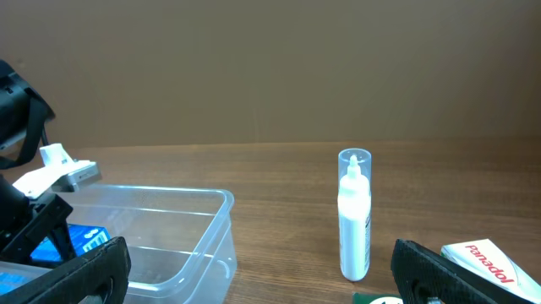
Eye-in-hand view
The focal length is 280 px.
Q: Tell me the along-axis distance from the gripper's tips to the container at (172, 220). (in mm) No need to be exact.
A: 205mm from the fingertips.
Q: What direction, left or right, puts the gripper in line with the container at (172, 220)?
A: Left, that's it.
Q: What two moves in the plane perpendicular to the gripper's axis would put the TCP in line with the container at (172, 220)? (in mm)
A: Move the gripper 123mm to the left and 152mm down.
